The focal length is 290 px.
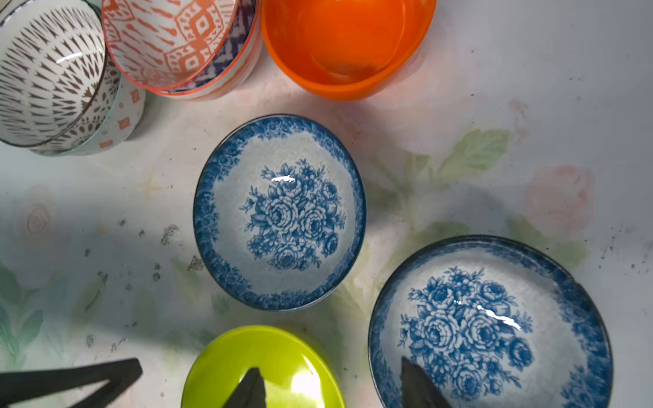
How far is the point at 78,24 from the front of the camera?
0.244 meters

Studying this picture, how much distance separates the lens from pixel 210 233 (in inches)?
8.00

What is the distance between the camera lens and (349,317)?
0.225 m

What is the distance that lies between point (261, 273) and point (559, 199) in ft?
0.709

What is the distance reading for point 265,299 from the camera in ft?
0.620

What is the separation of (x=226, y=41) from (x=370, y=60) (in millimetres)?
107

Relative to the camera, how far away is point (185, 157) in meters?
0.268

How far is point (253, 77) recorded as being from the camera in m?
0.260

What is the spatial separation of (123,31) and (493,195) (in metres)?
0.295

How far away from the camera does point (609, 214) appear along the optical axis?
197mm

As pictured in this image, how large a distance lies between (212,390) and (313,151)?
0.170m

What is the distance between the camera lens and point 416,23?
198mm

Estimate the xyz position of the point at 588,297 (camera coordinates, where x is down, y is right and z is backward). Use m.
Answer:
(0.044, 0.132, -0.146)

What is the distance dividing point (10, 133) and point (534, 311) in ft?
1.276

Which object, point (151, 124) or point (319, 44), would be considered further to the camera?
point (151, 124)

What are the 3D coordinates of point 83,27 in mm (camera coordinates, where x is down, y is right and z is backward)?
(-137, -203, -245)

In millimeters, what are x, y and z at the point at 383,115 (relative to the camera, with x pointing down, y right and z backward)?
(-64, 45, -232)

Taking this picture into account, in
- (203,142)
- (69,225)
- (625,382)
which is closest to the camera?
(625,382)

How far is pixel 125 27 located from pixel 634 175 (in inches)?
14.64

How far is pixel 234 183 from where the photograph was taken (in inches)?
8.53

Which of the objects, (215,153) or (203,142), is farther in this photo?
(203,142)

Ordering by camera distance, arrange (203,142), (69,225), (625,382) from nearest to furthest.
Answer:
(625,382) < (203,142) < (69,225)

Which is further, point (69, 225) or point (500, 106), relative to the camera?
point (69, 225)
